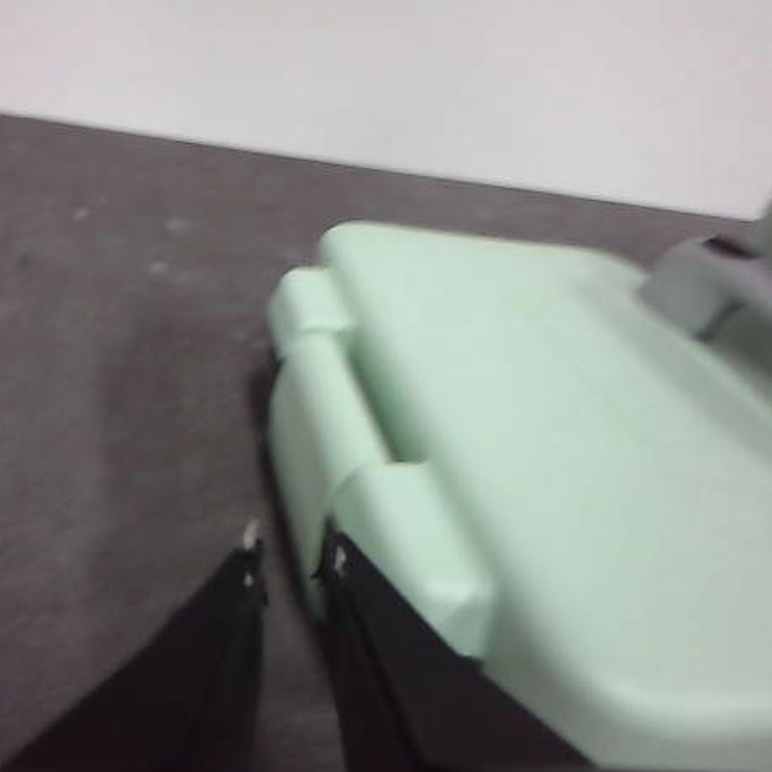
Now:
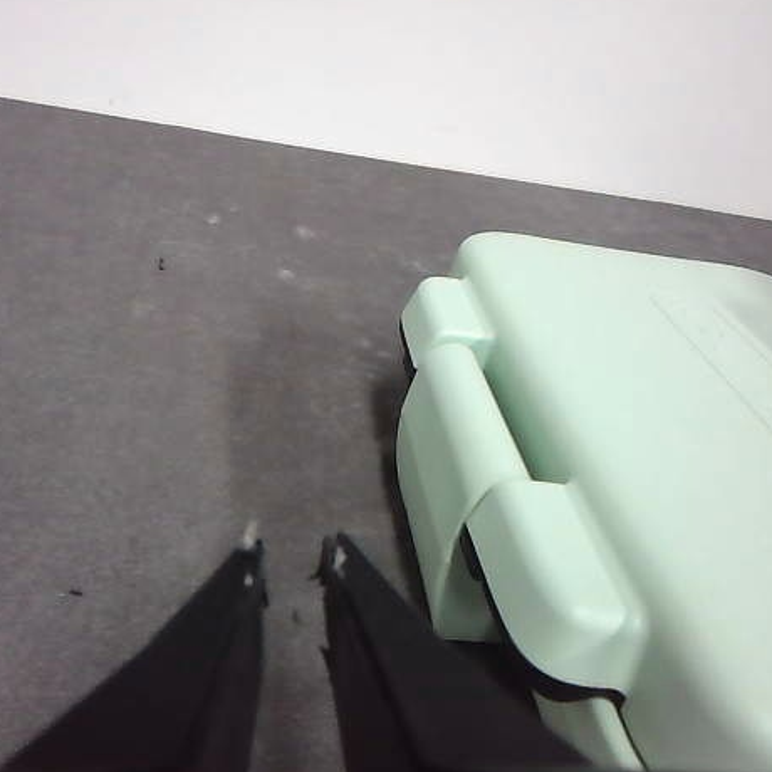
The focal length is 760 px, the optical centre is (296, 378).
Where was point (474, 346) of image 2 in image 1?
[337, 335]
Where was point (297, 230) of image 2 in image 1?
[168, 223]
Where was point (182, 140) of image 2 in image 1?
[45, 131]
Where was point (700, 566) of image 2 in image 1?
[540, 532]
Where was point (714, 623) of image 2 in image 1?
[551, 585]
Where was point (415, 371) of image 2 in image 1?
[280, 363]
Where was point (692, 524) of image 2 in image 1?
[533, 494]
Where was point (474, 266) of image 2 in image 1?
[336, 256]
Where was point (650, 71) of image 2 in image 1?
[504, 63]
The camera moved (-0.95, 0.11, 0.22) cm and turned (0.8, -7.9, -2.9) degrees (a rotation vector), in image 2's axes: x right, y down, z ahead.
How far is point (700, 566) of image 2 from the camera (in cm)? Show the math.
In image 1: (540, 532)
Lens distortion: small
With the camera's turn undone = (540, 532) rotated by (-0.8, 7.9, 2.9) degrees = (654, 568)
Shift in x = 654 − 700 = -46 px
Pixels from centre = 654 − 296 = 358 px
Depth = (focal length × move right − pixels from centre × move ahead) ÷ shift = (760 × (-0.95) − 358 × 0.22) ÷ (-46) = (-722 − 78.76) ÷ (-46) = -800.76 ÷ (-46) = 17.4 cm
